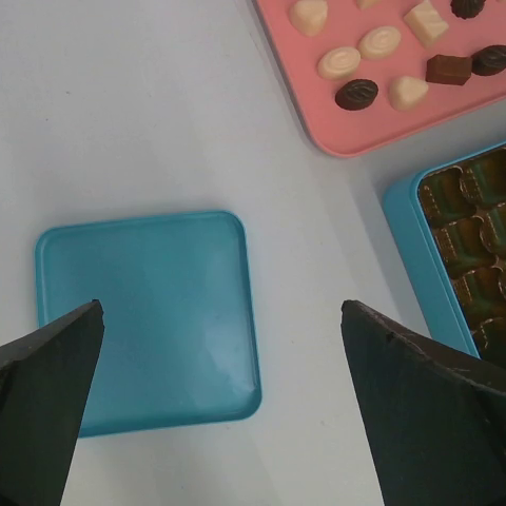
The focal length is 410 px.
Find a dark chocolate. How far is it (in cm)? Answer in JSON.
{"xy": [491, 60], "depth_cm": 36.3}
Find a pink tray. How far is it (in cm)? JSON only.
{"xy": [342, 132], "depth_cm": 37.1}
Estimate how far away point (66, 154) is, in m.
0.365
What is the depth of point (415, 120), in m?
0.373
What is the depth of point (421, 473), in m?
0.089
